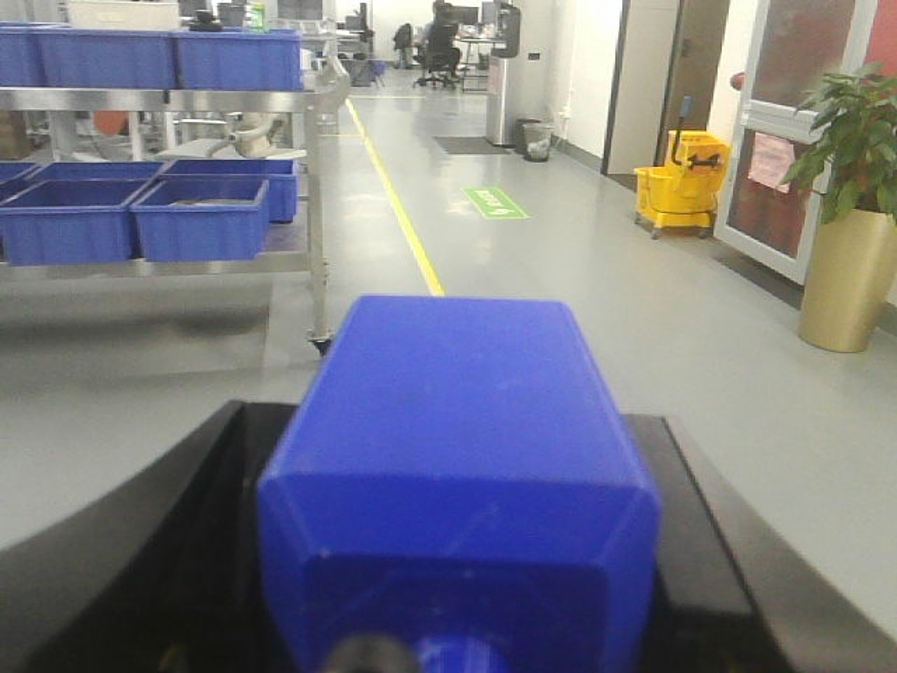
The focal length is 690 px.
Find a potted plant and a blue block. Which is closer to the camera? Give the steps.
Potted plant: at (852, 211), depth ≈ 224.6 cm
Blue block: at (456, 449), depth ≈ 7.8 cm
Comparison: 7.8 < 224.6
Closer: blue block
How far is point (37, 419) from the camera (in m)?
1.996
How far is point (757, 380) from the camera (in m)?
2.249
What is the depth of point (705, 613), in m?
0.070
